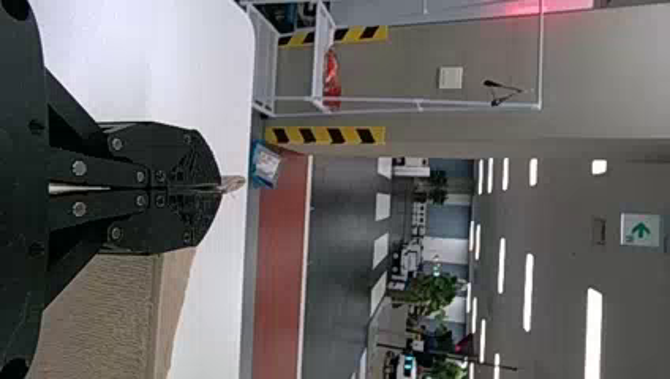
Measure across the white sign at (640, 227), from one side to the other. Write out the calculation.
Physical size ≈ 21.2 cm
Edge pixels: (640, 215), (640, 245)
Apparent size = 245 − 215 = 30 px
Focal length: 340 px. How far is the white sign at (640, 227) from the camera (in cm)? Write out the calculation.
Distance from the camera = focal length × physical size ÷ apparent size = 340 × 21.2 ÷ 30 = 240.3 cm
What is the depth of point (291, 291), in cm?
286.7
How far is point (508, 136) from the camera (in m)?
1.829
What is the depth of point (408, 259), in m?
9.306
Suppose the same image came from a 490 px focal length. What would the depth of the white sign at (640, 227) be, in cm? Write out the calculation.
Distance from the camera = focal length × physical size ÷ apparent size = 490 × 21.2 ÷ 30 = 346.3 cm
